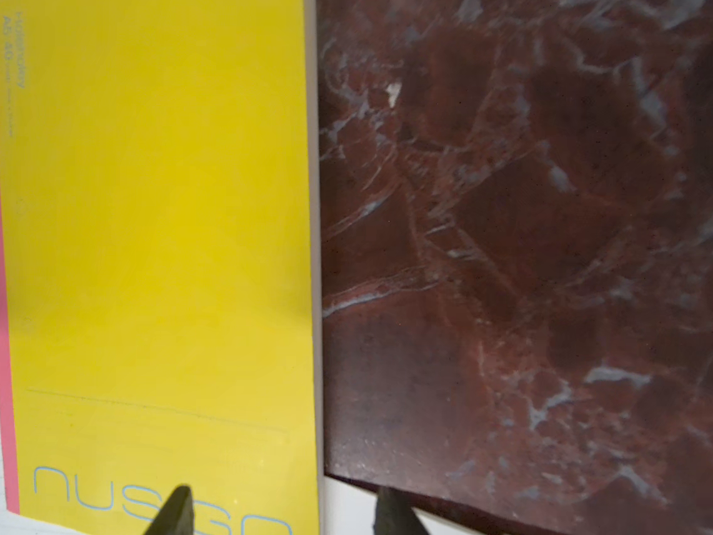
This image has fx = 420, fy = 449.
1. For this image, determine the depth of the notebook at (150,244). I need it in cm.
I'd estimate 14.5 centimetres.
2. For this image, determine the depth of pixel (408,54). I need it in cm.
I'd estimate 13.2 centimetres.
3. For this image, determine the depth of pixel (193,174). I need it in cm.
I'd estimate 13.9 centimetres.
